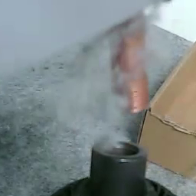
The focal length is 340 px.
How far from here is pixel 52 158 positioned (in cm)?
27.9

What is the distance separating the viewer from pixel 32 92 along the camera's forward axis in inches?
13.62

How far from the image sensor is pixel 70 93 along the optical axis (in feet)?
1.156

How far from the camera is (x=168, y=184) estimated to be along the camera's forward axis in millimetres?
269

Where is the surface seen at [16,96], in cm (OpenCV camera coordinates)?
(-7.6, -0.1, 33.7)

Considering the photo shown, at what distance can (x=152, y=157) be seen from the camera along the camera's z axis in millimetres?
282

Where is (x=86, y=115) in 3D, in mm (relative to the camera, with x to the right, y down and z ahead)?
(-10, 16, 328)

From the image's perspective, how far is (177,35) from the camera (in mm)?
501

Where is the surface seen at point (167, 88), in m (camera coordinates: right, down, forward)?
(0.061, -0.009, 0.299)

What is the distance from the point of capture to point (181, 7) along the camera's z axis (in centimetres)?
48.7

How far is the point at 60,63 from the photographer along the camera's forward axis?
39.8 cm

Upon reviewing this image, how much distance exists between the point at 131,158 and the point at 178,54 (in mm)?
368

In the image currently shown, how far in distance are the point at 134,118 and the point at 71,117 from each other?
60 millimetres

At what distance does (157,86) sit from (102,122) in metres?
0.094

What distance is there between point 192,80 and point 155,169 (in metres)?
0.151

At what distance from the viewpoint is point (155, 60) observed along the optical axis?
431 millimetres

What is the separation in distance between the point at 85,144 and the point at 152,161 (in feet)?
0.192

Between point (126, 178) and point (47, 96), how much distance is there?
24.6cm
